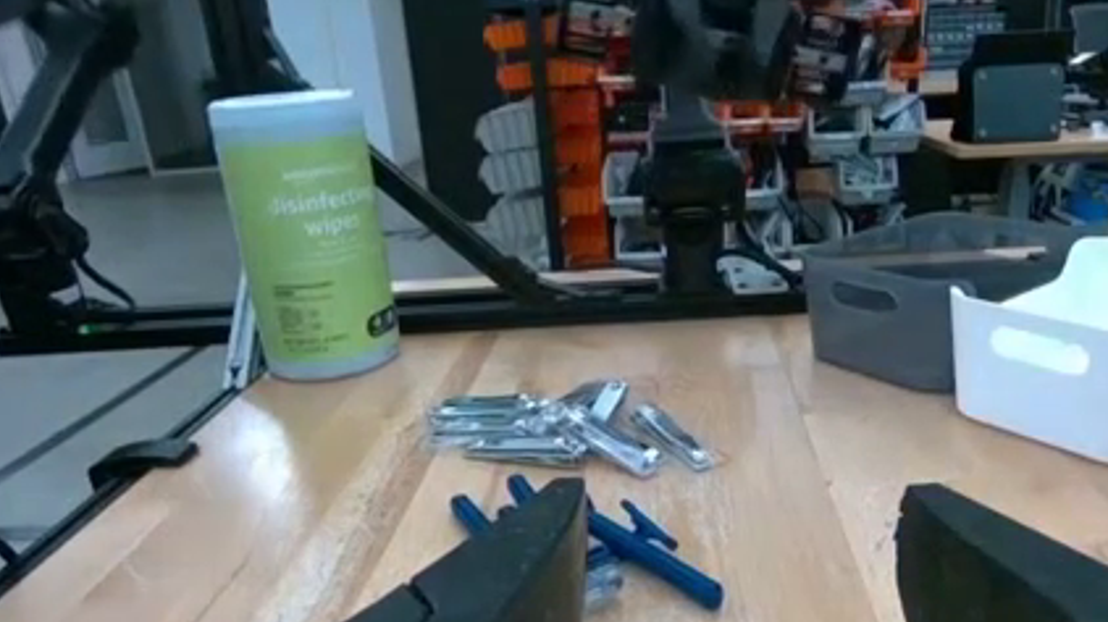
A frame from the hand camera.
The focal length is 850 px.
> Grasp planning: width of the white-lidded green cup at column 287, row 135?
10.0 cm
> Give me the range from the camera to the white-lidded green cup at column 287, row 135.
58.8 cm
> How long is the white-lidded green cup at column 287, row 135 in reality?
20.8 cm
